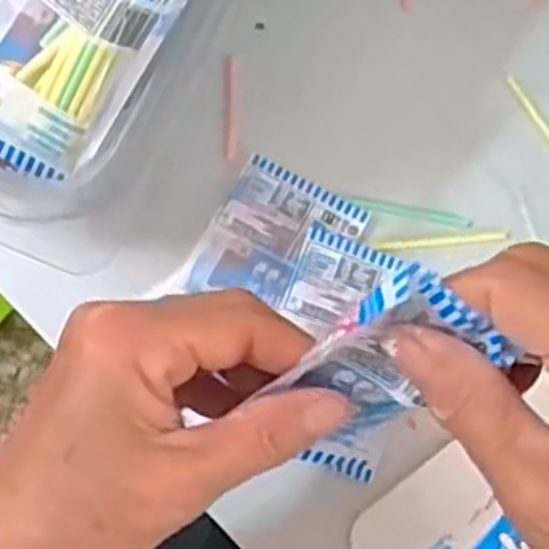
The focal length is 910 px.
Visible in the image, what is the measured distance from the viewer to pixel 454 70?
19.07 inches

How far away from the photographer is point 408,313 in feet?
0.84

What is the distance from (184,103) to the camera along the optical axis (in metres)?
0.47

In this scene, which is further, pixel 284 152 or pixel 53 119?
pixel 284 152

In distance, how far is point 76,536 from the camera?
0.25m

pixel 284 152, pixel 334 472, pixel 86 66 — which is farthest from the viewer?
pixel 284 152

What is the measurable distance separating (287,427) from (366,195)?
212mm

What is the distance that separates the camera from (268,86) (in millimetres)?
474

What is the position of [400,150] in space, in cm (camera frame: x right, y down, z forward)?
(6.3, -6.3, 47.0)

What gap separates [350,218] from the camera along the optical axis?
45.4cm

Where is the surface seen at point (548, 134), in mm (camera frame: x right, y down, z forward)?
(138, -71, 477)

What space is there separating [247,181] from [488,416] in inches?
9.34

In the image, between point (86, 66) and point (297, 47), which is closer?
point (86, 66)

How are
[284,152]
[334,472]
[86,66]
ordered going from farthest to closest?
1. [284,152]
2. [334,472]
3. [86,66]

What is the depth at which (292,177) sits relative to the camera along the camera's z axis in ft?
1.51

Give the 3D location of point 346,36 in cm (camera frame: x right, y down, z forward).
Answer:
(3.8, -12.6, 48.7)

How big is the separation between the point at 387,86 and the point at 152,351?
269 mm

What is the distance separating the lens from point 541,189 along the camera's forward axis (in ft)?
1.53

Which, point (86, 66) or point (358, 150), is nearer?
point (86, 66)

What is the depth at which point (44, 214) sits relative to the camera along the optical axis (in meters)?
0.45

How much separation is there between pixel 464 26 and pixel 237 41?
0.12 m

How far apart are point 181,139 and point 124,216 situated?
4.9cm

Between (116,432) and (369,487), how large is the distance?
19.0 cm
